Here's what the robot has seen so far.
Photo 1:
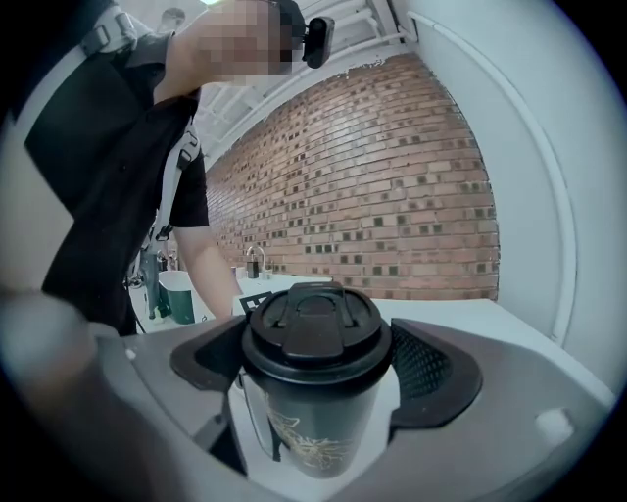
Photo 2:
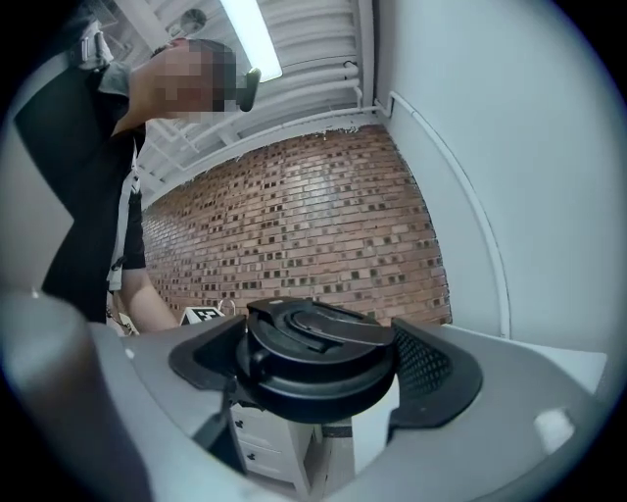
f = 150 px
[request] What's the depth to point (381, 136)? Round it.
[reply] It's about 1.07 m away.
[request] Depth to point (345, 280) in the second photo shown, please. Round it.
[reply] About 0.83 m from the camera.
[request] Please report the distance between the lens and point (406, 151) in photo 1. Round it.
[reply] Estimated at 0.60 m.
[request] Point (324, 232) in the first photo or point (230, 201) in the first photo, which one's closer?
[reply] point (324, 232) in the first photo
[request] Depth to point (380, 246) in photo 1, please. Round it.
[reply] Its depth is about 0.68 m.
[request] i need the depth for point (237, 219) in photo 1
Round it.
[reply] Roughly 1.35 m from the viewpoint.
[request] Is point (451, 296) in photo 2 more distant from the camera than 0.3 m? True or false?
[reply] True.
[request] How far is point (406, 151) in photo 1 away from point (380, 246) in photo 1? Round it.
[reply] I get 0.50 m.
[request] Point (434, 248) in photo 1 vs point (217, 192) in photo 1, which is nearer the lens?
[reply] Going with point (434, 248) in photo 1.
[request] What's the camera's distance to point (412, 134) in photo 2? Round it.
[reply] I'd estimate 0.76 m.
